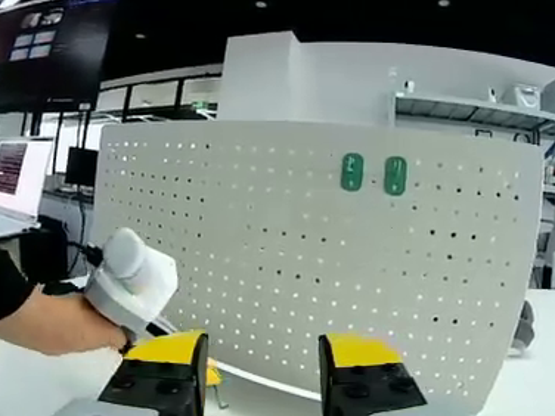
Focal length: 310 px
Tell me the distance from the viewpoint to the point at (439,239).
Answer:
0.324 meters.
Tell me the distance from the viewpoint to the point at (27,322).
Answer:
0.182 meters.
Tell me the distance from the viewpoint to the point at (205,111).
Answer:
3.867 meters.
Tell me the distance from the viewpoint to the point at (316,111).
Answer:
2.864 meters.
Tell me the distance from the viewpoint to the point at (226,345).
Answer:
0.430 meters.
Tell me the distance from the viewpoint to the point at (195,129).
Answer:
0.439 meters.
